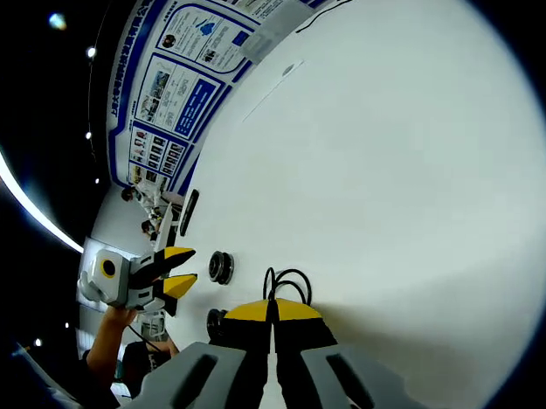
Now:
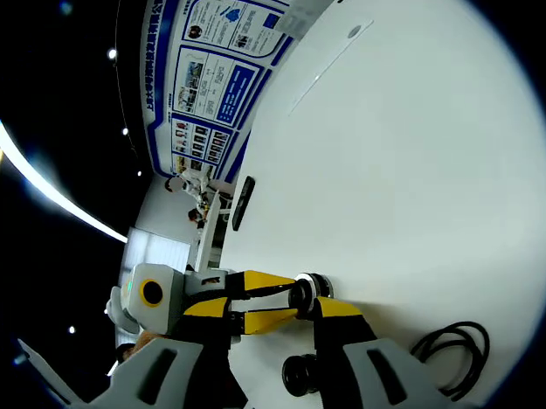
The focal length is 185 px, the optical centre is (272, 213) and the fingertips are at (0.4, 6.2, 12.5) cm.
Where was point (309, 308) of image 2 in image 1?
[216, 274]
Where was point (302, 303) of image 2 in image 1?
[213, 271]
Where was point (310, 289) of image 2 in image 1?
[218, 261]
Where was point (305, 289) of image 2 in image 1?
[215, 261]
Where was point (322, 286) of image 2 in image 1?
[226, 260]
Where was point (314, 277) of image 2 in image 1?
[221, 253]
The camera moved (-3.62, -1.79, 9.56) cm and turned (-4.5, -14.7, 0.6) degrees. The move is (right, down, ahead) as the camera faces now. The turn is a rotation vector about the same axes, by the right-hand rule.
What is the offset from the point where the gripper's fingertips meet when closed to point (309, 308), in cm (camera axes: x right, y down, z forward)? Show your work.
Match in image 1: (216, 274)
Lens distortion: too large to triangulate
Depth by eye ≈ 13.1 cm
Right of the camera ≈ 2.9 cm
Down from the camera ≈ 7.5 cm
Offset = (right, down, depth) - fingertips = (2.9, 7.5, 13.1) - (0.4, 6.2, 12.5) = (2.5, 1.3, 0.6) cm
Between the fingers? maybe
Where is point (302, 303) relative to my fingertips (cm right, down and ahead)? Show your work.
Match in image 1: (213, 271)
Lens distortion: too large to triangulate
Depth by eye ≈ 13.6 cm
Right of the camera ≈ 2.4 cm
Down from the camera ≈ 7.3 cm
Offset = (right, down, depth) - fingertips = (2.4, 7.3, 13.6) - (0.4, 6.2, 12.5) = (2.0, 1.1, 1.1) cm
Between the fingers? maybe
